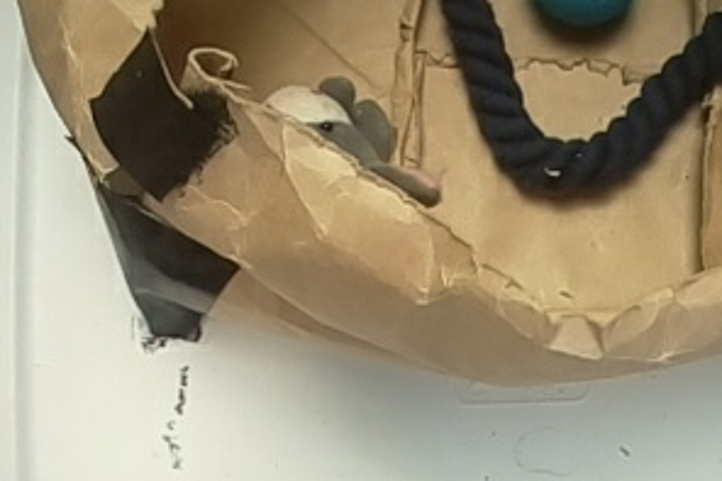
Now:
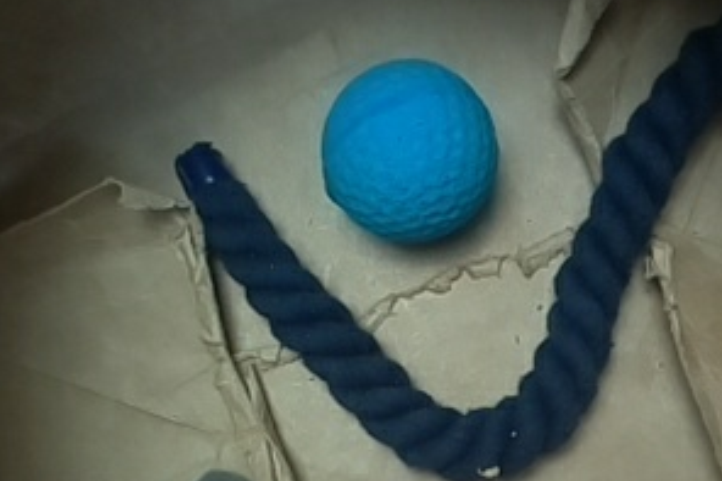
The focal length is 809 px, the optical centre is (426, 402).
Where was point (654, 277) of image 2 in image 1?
[708, 106]
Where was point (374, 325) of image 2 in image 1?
[513, 66]
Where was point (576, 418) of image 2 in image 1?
[619, 177]
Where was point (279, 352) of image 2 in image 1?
[444, 57]
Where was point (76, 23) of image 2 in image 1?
out of view
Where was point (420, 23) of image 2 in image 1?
out of view
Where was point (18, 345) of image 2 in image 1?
out of view
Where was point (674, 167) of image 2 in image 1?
out of view
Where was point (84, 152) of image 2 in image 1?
out of view
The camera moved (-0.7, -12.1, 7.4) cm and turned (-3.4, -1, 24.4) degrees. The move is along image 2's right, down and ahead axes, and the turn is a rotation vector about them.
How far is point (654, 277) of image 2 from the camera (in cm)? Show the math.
In image 1: (708, 106)
Lens distortion: small
Without the rotation = (708, 106) rotated by (3.4, 1, -24.4) degrees = (569, -47)
Disparity in y = -47 - 277 = -324 px
Pixels from centre = -47 - 402 = -449 px
Depth = (focal length * move down - pixels from centre * move ahead) / disparity = (809 * (-12.1) - (-449) * 7.4) / (-324) = (-9788.9 - (-3322.6)) / (-324) = -6466.3 / (-324) = 20.0 cm
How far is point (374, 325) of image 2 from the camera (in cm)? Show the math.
In image 1: (513, 66)
Lens distortion: small
Without the rotation = (513, 66) rotated by (3.4, 1, -24.4) degrees = (368, 0)
Disparity in y = 0 - 325 = -325 px
Pixels from centre = 0 - 402 = -402 px
Depth = (focal length * move down - pixels from centre * move ahead) / disparity = (809 * (-12.1) - (-402) * 7.4) / (-325) = (-9788.9 - (-2974.8)) / (-325) = -6814.1 / (-325) = 21.0 cm
